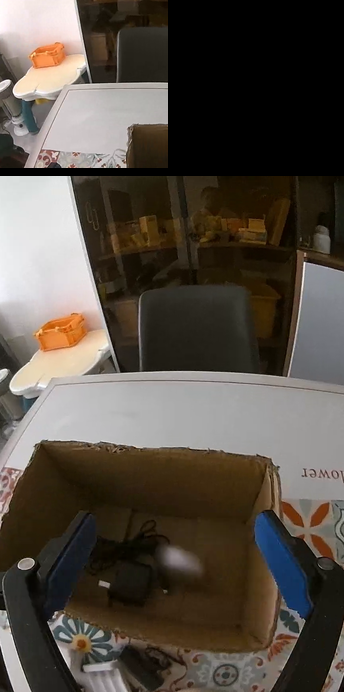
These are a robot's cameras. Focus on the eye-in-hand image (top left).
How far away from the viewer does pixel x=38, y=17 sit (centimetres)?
150.0 centimetres.
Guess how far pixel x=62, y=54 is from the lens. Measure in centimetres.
153.4 centimetres.
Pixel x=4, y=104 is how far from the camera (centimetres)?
146.2 centimetres.
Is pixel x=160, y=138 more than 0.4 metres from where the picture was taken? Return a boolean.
False
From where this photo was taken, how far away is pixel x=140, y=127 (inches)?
8.8 inches.
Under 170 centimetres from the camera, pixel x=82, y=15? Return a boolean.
True
